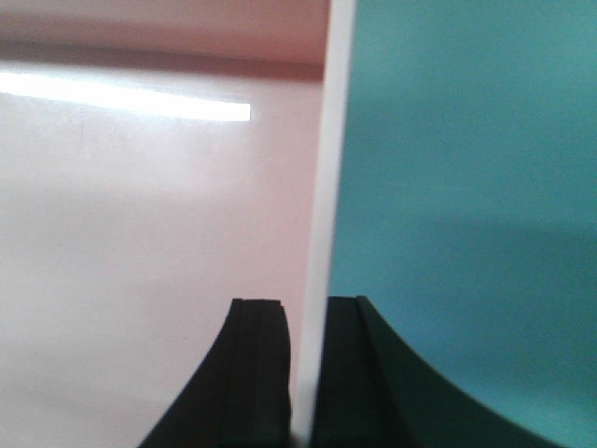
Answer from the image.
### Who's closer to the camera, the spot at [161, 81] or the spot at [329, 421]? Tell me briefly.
Pretty sure it's the spot at [329, 421].

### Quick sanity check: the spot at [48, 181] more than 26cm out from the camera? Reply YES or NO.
NO

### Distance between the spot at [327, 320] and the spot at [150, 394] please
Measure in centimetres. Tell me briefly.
Somewhere around 13.8cm.

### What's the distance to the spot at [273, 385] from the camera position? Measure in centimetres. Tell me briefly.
Estimated at 7.8cm.

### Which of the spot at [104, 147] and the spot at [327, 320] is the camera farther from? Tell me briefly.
The spot at [104, 147] lies farther out.

